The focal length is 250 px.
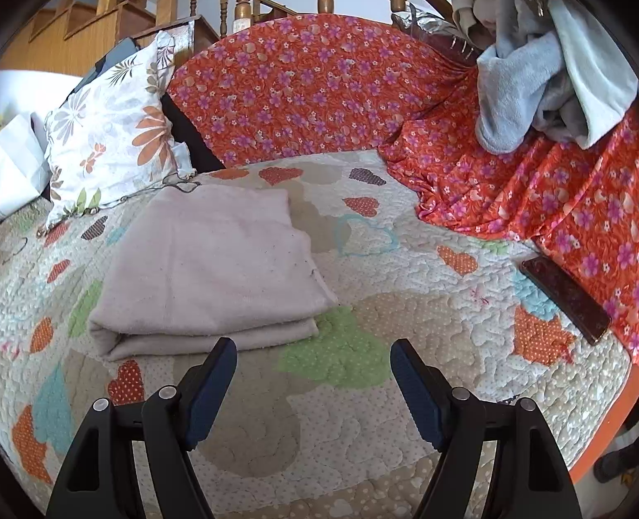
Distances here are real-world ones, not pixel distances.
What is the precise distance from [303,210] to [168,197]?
0.211m

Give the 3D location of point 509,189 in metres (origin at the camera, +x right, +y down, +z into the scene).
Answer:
(0.304, -0.117, 0.312)

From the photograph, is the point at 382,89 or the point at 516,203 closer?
the point at 516,203

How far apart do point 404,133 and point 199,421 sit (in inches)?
23.33

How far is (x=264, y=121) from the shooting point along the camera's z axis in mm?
520

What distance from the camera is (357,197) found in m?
0.406

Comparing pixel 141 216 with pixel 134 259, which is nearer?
pixel 134 259

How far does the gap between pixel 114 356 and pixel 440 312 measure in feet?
0.990

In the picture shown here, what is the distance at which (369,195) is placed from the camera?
1.361 ft

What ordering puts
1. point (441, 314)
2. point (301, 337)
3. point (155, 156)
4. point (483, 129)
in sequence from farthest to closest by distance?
1. point (155, 156)
2. point (483, 129)
3. point (441, 314)
4. point (301, 337)

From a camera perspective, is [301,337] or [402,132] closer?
[301,337]

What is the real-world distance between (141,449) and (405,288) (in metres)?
0.277

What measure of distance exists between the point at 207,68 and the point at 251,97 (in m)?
0.133

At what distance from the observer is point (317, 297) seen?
0.592 ft

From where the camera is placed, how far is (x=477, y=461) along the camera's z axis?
0.117ft

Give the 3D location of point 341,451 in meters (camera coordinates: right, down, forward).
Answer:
(0.015, 0.120, 0.126)

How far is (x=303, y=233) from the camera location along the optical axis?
0.782ft

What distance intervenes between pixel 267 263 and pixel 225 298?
0.047m

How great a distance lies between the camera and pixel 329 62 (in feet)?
1.485

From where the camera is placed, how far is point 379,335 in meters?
0.202

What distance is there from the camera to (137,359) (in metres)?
0.162

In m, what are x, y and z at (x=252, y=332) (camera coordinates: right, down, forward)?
(-0.049, 0.054, 0.178)

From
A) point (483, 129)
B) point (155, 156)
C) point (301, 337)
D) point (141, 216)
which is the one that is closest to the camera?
point (301, 337)
